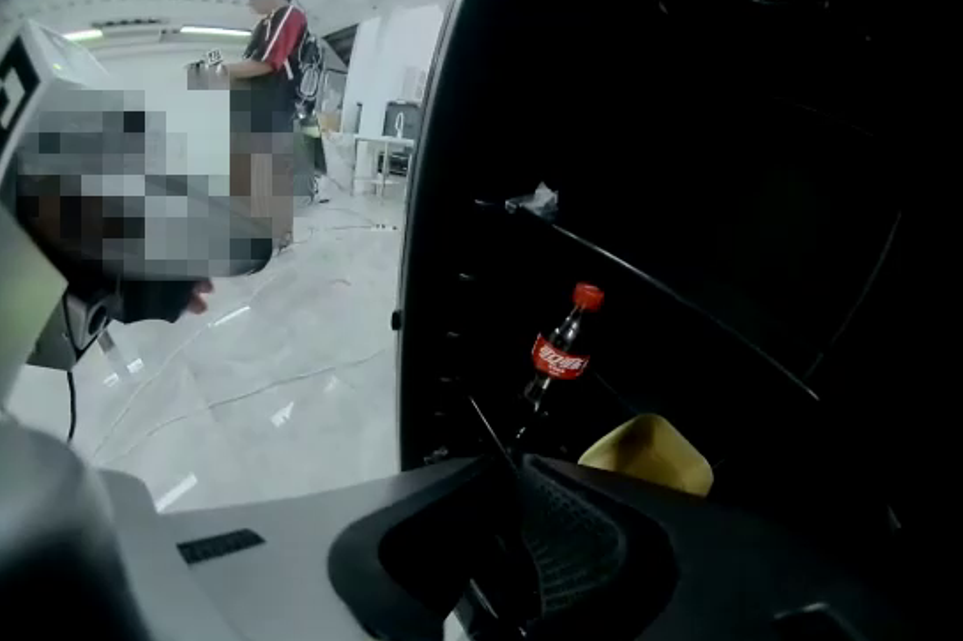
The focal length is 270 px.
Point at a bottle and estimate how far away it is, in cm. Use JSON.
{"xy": [559, 361], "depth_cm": 25.5}
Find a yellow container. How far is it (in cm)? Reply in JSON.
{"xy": [644, 449], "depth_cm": 28.2}
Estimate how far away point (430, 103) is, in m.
0.147
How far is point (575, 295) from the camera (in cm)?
24.3
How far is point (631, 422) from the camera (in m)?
0.274
